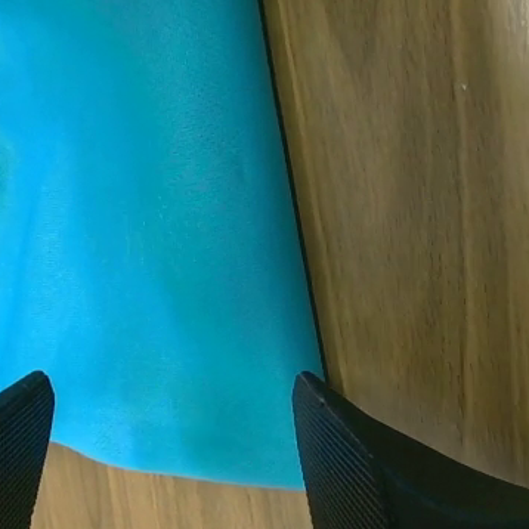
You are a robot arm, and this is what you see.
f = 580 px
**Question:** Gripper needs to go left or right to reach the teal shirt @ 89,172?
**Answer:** Left.

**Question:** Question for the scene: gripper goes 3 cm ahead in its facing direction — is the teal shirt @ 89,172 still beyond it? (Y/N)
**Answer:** Y.

